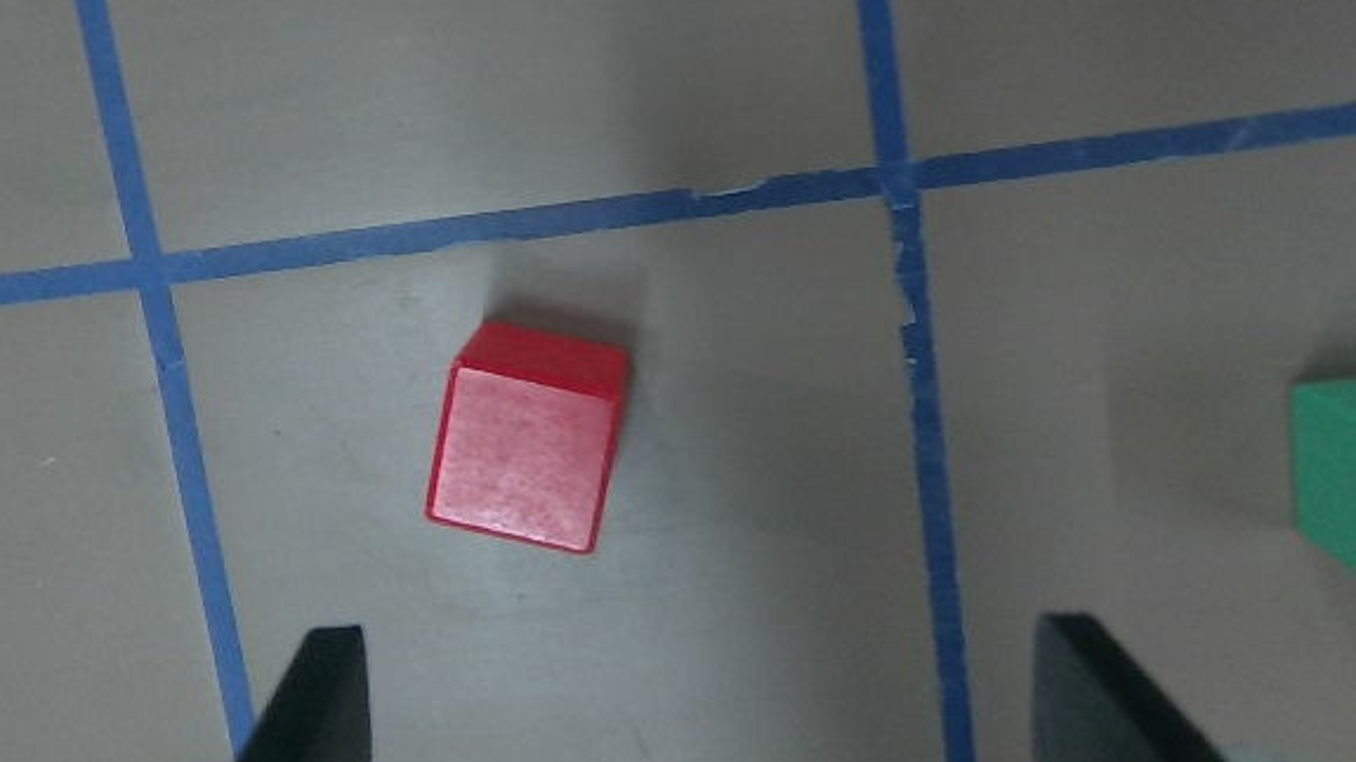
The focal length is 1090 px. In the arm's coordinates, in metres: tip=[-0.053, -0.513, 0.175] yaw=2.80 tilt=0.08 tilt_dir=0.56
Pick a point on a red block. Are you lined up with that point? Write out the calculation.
Red block: at (531, 423)
Spot straight below the gripper: (676, 341)
Offset right in the picture ≈ -0.039 m
Offset up in the picture ≈ -0.010 m
Picture right, in the arm's axes = (cos(yaw), sin(yaw)) = (cos(2.80), sin(2.80)) = (-0.942, 0.335)
Picture up, in the arm's axes = (-sin(yaw), cos(yaw)) = (-0.335, -0.942)
Move = offset right · picture right + offset up · picture up = -0.039 · (-0.942, 0.335) + (-0.010) · (-0.335, -0.942) = (0.040, -0.004) m
New position = tip + move = (-0.053, -0.513) + (0.040, -0.004) = (-0.013, -0.517) m
Distance to move = √(0.040² + (-0.004)²) = 0.040 m
Lined up (within 0.02 m)? 0.040 ≥ 0.02, so no
